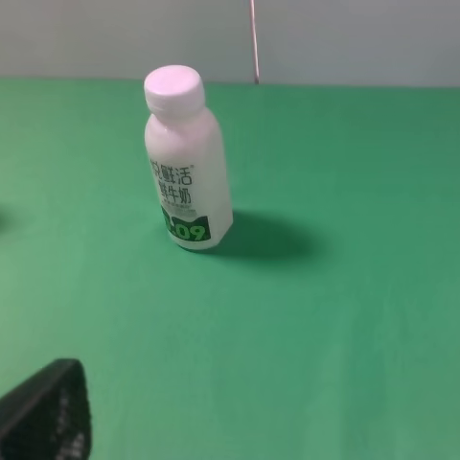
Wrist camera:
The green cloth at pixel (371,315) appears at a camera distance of 18 in.
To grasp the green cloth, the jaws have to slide right.
